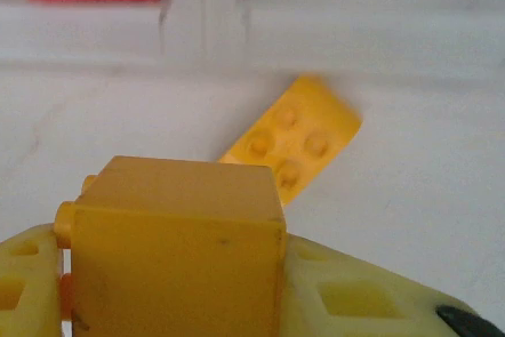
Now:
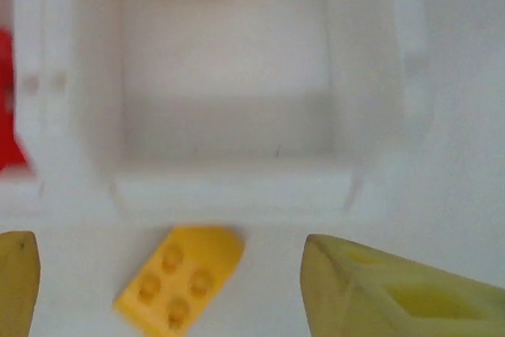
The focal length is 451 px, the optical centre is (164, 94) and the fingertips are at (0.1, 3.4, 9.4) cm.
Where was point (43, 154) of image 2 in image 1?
out of view
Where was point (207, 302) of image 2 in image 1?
[321, 166]
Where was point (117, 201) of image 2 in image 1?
[248, 31]
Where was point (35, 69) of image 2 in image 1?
out of view
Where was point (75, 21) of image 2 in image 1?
out of view
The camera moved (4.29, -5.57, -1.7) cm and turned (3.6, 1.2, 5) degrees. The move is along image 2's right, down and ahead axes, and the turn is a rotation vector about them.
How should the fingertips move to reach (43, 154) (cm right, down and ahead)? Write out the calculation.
Same point in image 1: out of view, so can't triangulate
Depth by eye: about 15.5 cm
Right of the camera = (x - centre x) * depth / focal length = (43 - 164) * 15.5 / 451 = -4.2 cm
Down from the camera = (y - centre y) * depth / focal length = (154 - 94) * 15.5 / 451 = 2.1 cm
From the fingertips = (right, down, depth) - fingertips = (-4.2, 2.1, 15.5) - (0.1, 3.4, 9.4) = (-4.3, -1.3, 6.1) cm
Between the fingers? no
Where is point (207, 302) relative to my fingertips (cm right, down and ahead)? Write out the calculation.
Same point in image 1: (321, 166)
Lens distortion: small
Corrected for the turn = (321, 166) rotated by (-3.6, -1.2, -5) degrees = (319, 181)
Disparity in y = 181 - 302 = -121 px
Pixels from centre = 181 - 94 = 87 px
Depth = (focal length * move down - pixels from centre * move ahead) / disparity = (451 * (-5.57) - 87 * (-1.7)) / (-121) = (-2512.07 - (-147.9)) / (-121) = -2364.17 / (-121) = 19.5 cm
Right of the camera = (x - centre x) * depth / focal length = (207 - 164) * 19.5 / 451 = 1.9 cm
Down from the camera = (y - centre y) * depth / focal length = (302 - 94) * 19.5 / 451 = 9.0 cm
From the fingertips = (right, down, depth) - fingertips = (1.9, 9.0, 19.5) - (0.1, 3.4, 9.4) = (1.8, 5.6, 10.1) cm
Between the fingers? no
